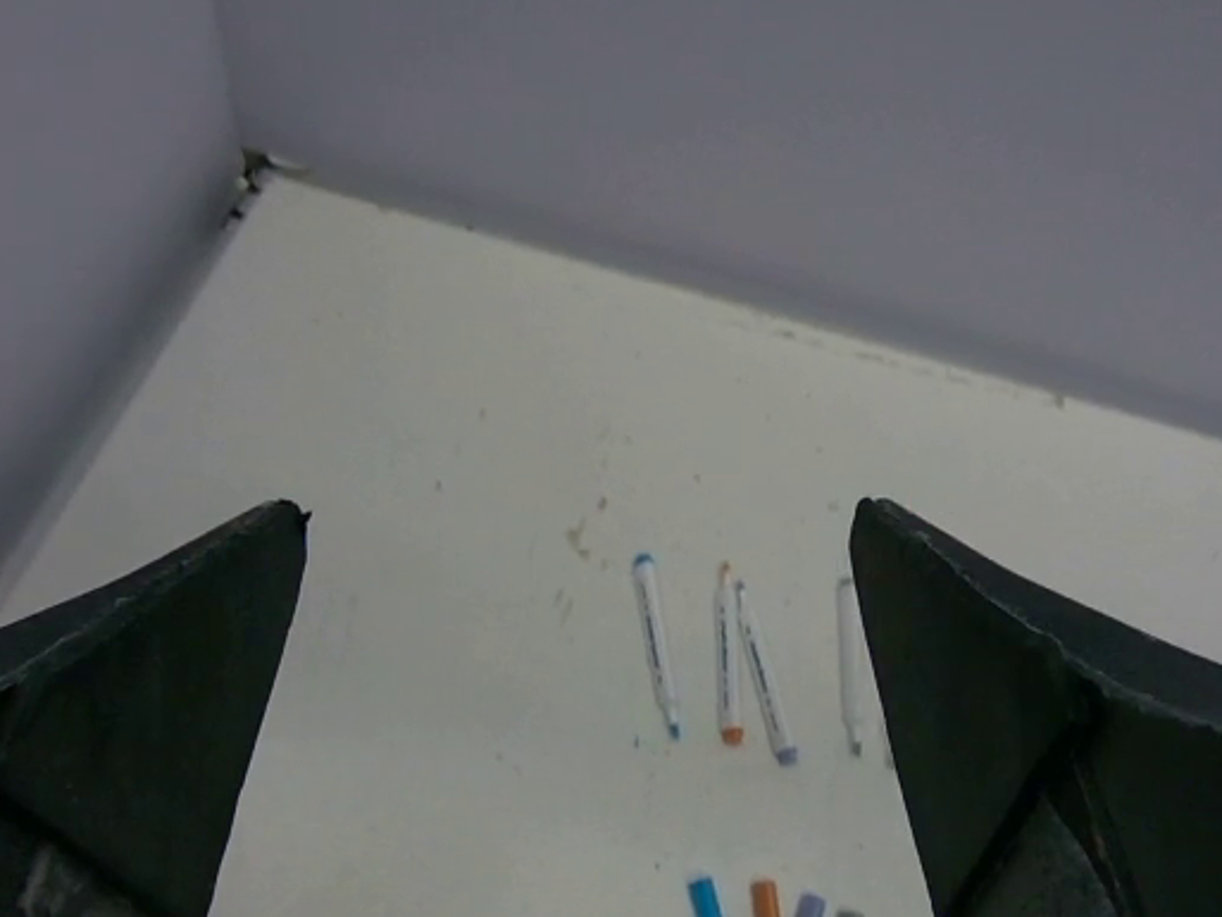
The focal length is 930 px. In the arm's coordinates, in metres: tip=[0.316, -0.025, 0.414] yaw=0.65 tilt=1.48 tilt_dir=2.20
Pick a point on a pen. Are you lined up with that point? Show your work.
Pen: at (644, 575)
Going straight down, the gripper lands at: (474, 881)
Error right in the picture ≈ 0.090 m
Error up in the picture ≈ 0.173 m
Picture right, in the arm's axes = (cos(yaw), sin(yaw)) = (cos(0.65), sin(0.65)) = (0.796, 0.605)
Picture up, in the arm's axes = (-sin(yaw), cos(yaw)) = (-0.605, 0.796)
Move = error right × picture right + error up × picture up = 0.090 × (0.796, 0.605) + 0.173 × (-0.605, 0.796) = (-0.033, 0.192) m
Target = tip + move = (0.316, -0.025) + (-0.033, 0.192) = (0.283, 0.167) m
Length of the move = √((-0.033)² + 0.192²) = 0.195 m
Lined up (within 0.02 m)? 0.195 ≥ 0.02, so no
